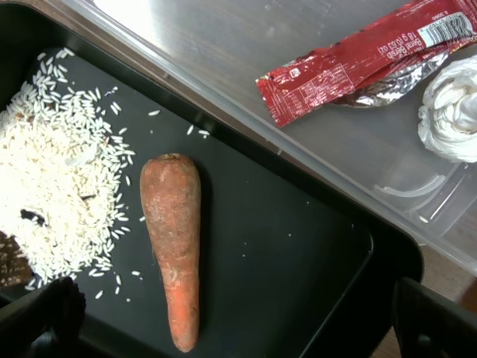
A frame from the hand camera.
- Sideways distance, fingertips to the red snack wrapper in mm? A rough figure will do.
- The left-right offset of the red snack wrapper with respect to the end effector is 106 mm right.
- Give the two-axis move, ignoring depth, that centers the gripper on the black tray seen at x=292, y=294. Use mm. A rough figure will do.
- The gripper is lined up with the black tray once it moves 38 mm right and 94 mm down.
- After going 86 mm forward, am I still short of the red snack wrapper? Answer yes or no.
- Yes.
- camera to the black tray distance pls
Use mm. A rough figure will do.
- The black tray appears at a camera distance of 219 mm.
